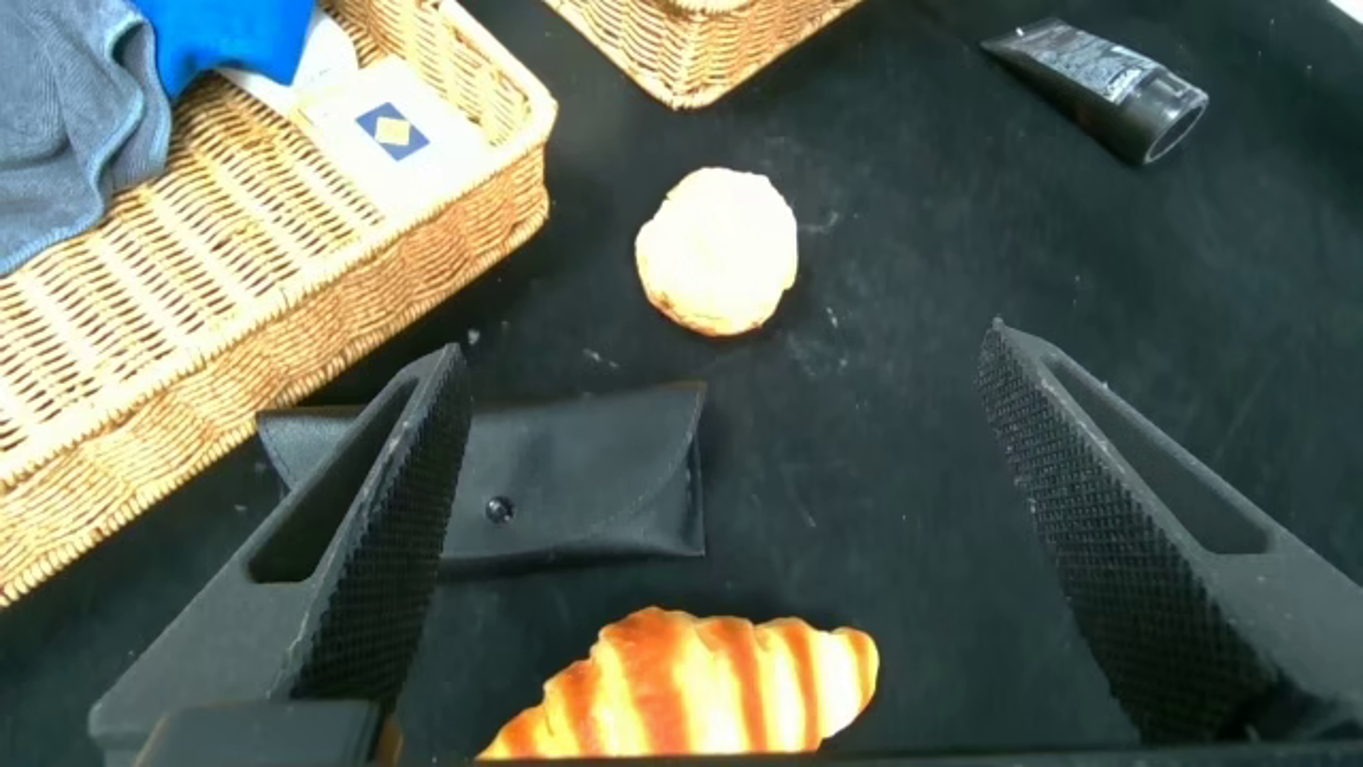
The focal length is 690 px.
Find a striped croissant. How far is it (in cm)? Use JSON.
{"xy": [716, 684], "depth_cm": 23.0}
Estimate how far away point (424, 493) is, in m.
0.098
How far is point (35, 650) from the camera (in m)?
0.241
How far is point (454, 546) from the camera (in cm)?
25.1
